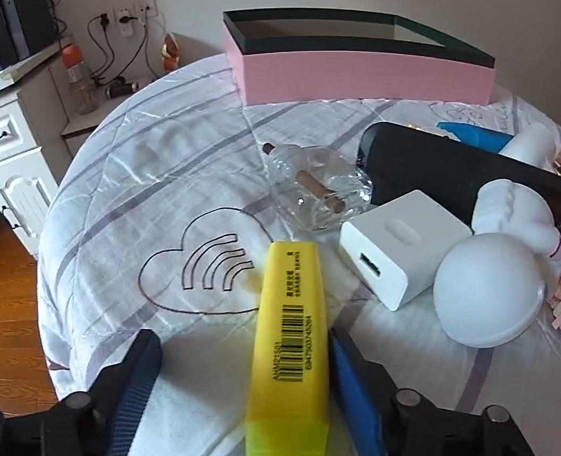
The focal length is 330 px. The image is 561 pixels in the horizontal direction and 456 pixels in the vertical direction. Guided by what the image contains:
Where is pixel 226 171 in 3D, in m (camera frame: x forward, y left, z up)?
(0.193, 0.032, 0.034)

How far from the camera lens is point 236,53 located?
276mm

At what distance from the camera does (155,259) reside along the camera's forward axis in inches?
5.65

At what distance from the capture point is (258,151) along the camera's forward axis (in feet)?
0.691

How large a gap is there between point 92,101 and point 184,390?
120.2 cm

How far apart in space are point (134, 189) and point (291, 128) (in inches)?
4.73

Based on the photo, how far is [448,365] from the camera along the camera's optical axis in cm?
10.6

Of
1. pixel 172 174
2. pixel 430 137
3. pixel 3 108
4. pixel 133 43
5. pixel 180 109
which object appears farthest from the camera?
pixel 133 43

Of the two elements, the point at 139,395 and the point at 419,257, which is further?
the point at 419,257

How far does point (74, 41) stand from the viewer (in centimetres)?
99.2

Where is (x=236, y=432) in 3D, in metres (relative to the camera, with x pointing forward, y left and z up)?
(0.093, 0.013, -0.068)

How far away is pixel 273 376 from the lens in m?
0.095

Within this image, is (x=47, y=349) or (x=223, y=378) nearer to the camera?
(x=223, y=378)

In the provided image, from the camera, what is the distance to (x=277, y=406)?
0.286 ft

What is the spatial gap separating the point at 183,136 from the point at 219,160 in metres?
0.048

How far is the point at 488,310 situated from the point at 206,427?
0.103 metres

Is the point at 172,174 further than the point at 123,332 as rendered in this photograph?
Yes

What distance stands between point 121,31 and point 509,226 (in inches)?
55.53

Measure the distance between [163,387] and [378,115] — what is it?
0.252m

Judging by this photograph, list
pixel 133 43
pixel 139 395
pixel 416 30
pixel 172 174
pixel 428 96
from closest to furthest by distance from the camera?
1. pixel 139 395
2. pixel 172 174
3. pixel 428 96
4. pixel 416 30
5. pixel 133 43

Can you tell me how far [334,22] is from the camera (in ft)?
1.415

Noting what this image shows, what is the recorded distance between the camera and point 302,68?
0.843 ft

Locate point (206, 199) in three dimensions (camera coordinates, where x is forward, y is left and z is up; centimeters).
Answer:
(17.3, 4.0, 1.5)
